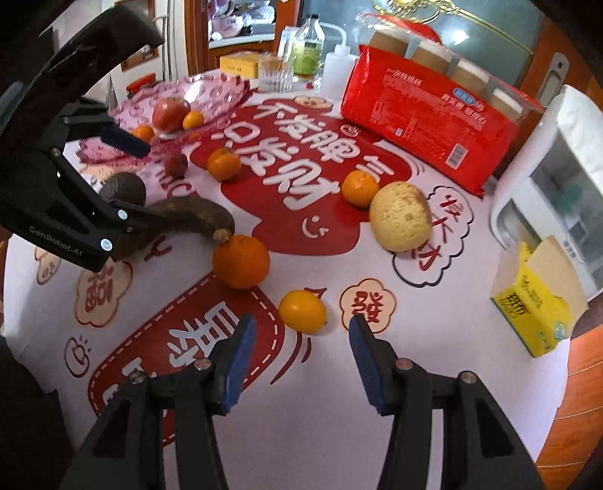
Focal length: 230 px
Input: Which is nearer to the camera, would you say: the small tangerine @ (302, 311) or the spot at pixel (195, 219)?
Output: the small tangerine @ (302, 311)
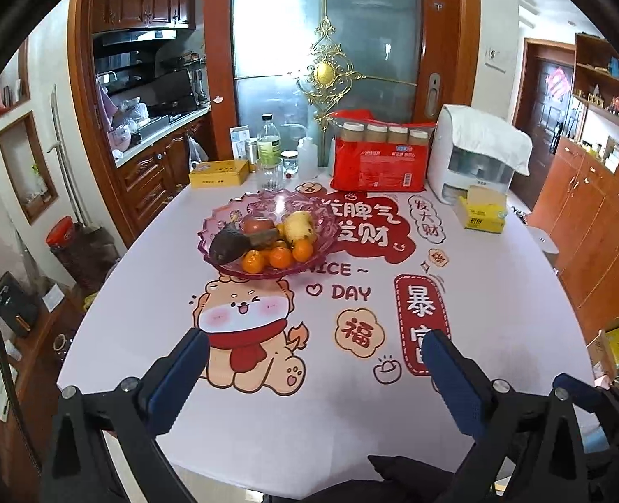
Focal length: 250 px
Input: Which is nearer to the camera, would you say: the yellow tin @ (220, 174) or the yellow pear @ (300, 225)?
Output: the yellow pear
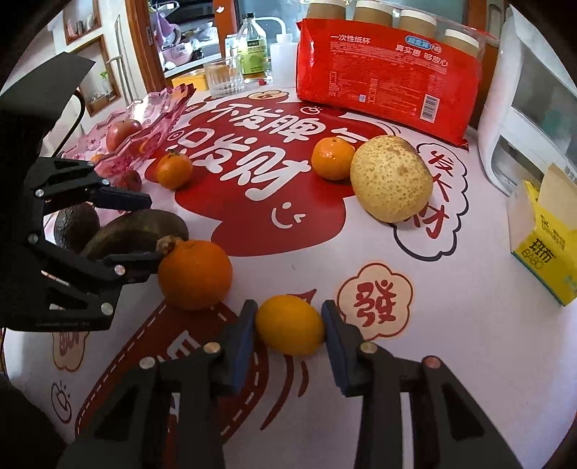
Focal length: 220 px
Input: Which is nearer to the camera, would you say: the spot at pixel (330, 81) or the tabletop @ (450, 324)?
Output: the tabletop @ (450, 324)
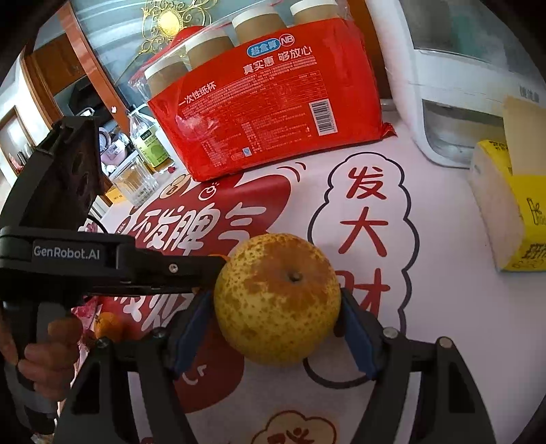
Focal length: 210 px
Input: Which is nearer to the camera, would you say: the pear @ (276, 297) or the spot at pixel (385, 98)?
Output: the pear @ (276, 297)
